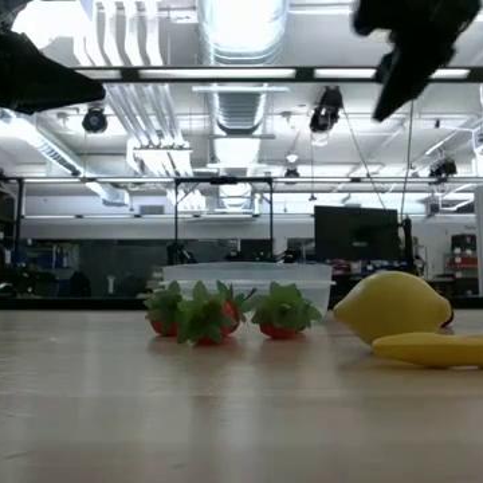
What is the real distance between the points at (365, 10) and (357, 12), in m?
0.009
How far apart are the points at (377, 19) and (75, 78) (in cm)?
32.1
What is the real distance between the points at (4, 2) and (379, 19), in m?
0.372
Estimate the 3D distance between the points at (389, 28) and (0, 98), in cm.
41.7
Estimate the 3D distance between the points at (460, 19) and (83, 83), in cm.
37.5
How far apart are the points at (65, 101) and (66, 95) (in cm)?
3.8
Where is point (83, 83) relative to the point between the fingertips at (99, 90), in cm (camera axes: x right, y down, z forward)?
-0.8, 0.1, -2.3
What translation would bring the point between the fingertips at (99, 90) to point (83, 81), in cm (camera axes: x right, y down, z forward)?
-0.8, -0.1, -2.3
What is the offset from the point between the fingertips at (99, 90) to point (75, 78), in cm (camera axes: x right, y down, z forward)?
-1.5, -0.2, -2.7
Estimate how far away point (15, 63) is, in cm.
37.4
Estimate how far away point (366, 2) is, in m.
0.444
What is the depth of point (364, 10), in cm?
46.0
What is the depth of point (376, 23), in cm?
47.9
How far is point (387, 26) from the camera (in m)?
0.480
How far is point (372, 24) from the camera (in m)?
0.483
